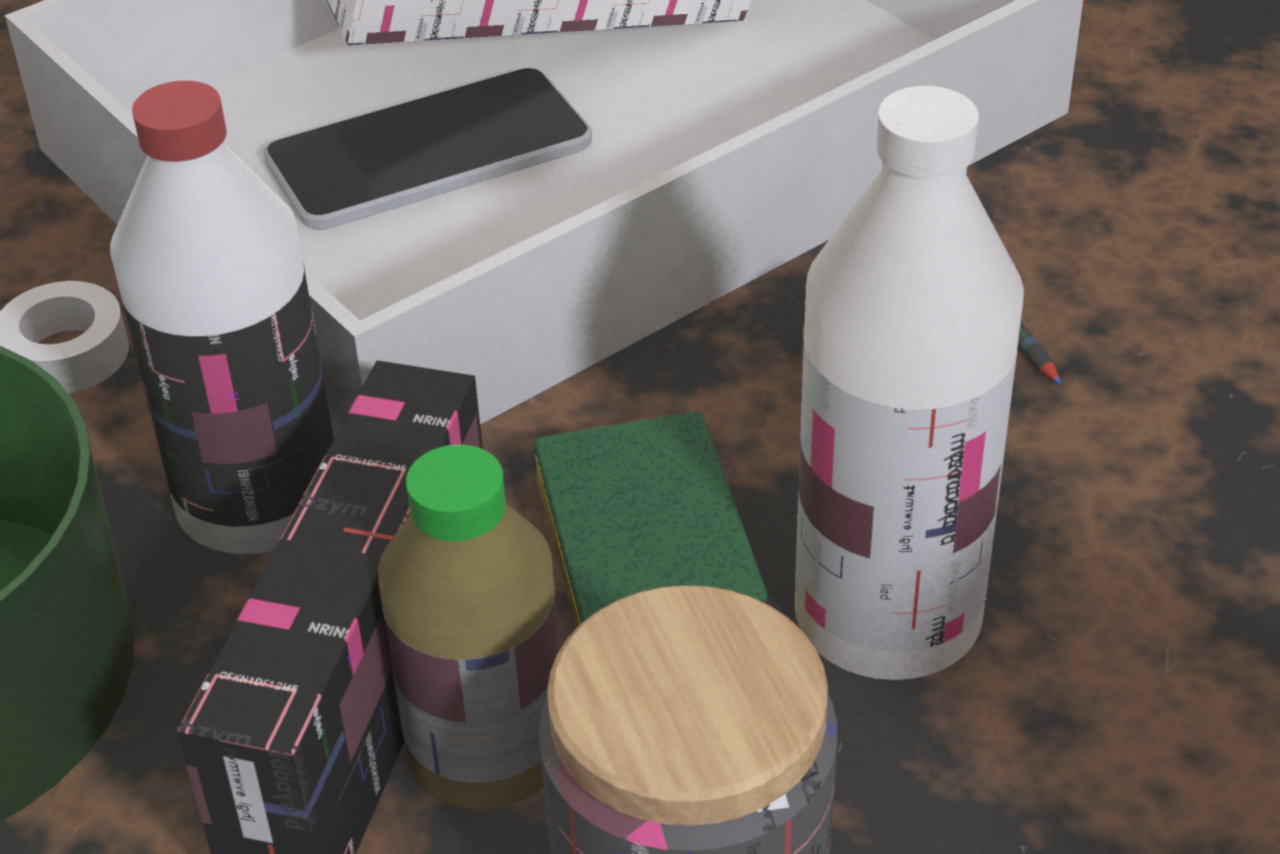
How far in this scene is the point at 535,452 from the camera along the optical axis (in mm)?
820

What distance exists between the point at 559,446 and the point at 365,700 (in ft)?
0.532

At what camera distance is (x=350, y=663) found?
66.8cm

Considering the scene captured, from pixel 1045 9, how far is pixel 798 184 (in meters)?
0.153

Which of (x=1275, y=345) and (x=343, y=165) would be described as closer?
(x=1275, y=345)

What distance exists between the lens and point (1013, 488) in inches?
32.51

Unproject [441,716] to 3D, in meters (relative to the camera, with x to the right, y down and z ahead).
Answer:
(-0.065, 0.095, 0.686)

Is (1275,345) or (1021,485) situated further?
(1275,345)

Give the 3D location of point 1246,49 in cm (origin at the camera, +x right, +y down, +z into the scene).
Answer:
(30.6, -19.0, 105.3)

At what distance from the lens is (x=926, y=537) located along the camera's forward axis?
70.6 cm

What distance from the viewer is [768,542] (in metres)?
0.807

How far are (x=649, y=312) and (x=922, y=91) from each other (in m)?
0.271

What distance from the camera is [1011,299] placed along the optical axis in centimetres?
66.2

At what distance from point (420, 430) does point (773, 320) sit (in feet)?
0.738

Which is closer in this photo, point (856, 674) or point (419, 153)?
point (856, 674)

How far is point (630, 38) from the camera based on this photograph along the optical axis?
107.0cm

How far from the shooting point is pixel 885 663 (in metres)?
0.750
